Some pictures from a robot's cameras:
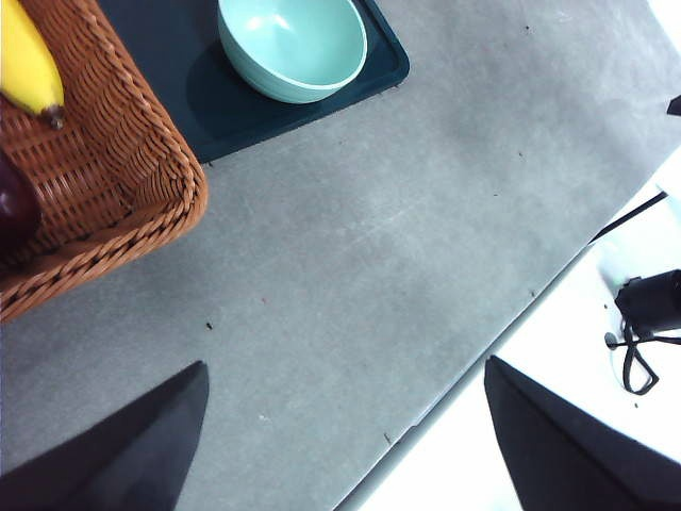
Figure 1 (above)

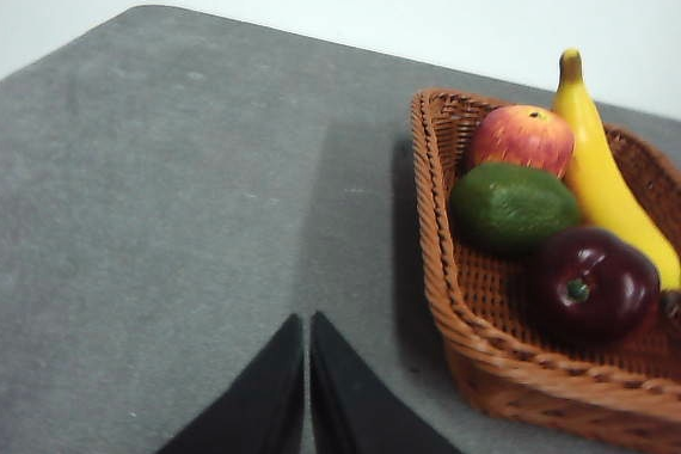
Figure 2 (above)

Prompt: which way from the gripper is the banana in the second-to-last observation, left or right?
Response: left

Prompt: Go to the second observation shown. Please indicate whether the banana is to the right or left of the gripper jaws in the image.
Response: right

